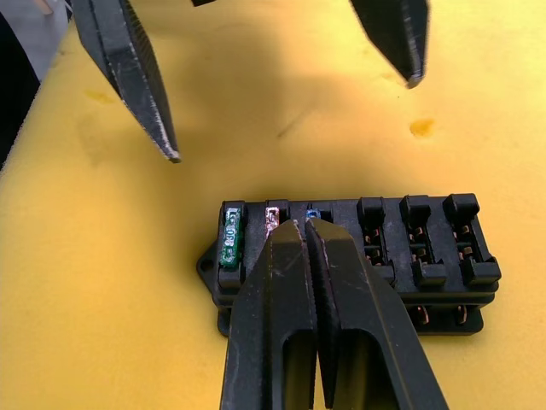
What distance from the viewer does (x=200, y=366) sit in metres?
0.11

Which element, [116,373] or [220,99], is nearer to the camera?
[116,373]

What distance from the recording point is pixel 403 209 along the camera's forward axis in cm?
11.9

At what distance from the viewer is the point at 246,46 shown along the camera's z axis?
0.18 meters

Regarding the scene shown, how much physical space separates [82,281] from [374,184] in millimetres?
123

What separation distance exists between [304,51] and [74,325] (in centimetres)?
16.7

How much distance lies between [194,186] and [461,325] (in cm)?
11.3

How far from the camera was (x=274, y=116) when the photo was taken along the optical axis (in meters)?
0.16

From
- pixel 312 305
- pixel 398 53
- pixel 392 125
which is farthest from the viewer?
pixel 392 125

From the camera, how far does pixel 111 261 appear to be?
0.13m

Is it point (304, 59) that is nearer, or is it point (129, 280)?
point (129, 280)

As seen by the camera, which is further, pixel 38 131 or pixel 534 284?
pixel 38 131

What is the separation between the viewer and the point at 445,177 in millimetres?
146

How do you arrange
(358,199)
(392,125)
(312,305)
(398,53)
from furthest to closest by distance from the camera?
(392,125), (358,199), (398,53), (312,305)

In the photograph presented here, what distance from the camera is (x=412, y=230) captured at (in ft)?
0.39

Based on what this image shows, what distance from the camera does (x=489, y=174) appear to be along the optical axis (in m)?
0.15

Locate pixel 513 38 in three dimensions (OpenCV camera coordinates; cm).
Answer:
(13.6, -9.3, 18.7)

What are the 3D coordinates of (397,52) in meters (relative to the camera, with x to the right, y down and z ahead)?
(0.039, -0.048, 0.105)

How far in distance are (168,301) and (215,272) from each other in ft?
0.07

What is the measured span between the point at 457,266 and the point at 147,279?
0.11m

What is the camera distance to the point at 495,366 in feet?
0.36

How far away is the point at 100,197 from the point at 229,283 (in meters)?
0.07

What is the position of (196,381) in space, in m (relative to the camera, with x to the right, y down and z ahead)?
(-0.026, 0.059, 0.109)
